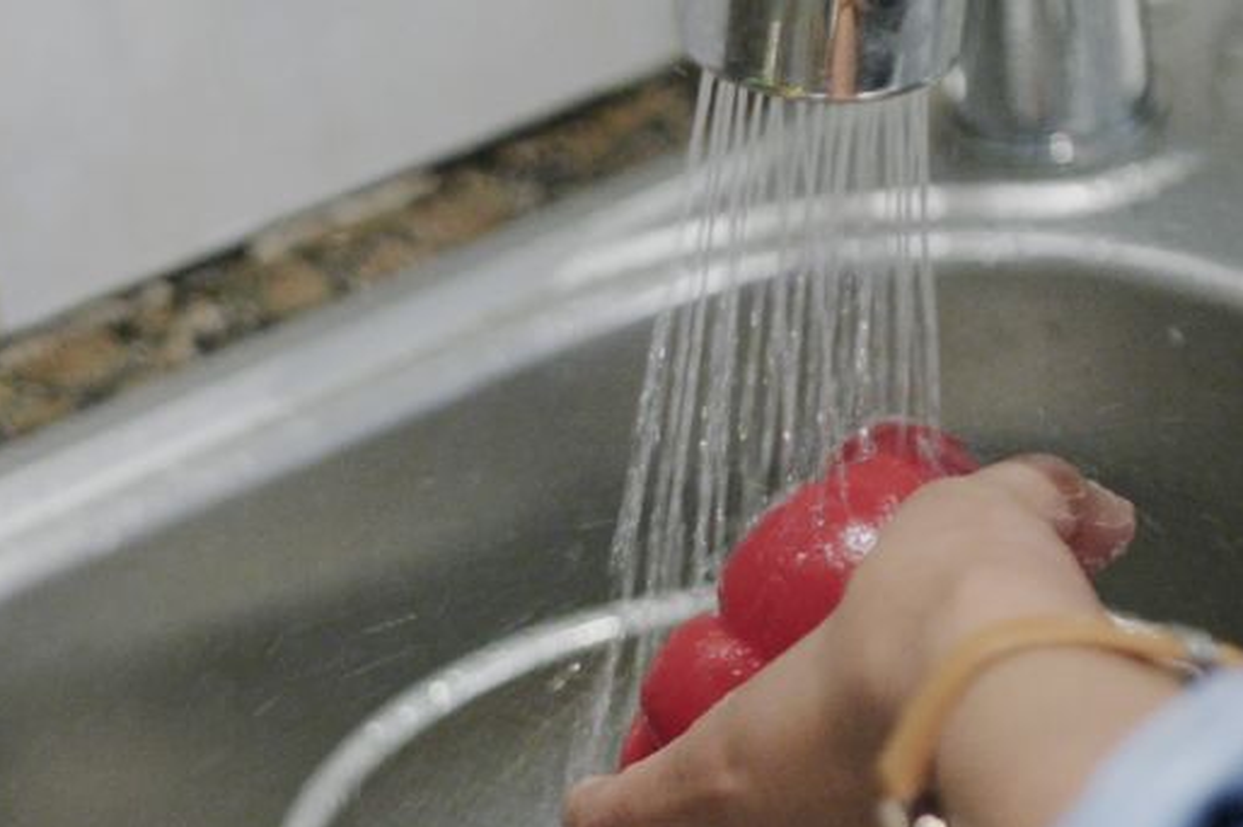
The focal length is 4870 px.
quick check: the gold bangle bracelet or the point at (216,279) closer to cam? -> Of the gold bangle bracelet and the point at (216,279), the one in front from the camera's view is the gold bangle bracelet.
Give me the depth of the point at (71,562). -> The distance between the lens and the point at (71,562) is 1.184 m.
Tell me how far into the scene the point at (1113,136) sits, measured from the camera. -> From the lens, the point at (1113,136) is about 1.270 m away.
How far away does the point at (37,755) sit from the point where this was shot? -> The distance from the camera to the point at (37,755) is 1.187 m.
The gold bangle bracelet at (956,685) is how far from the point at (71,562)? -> As the crow flies, the point at (71,562) to the gold bangle bracelet at (956,685) is 0.463 m.
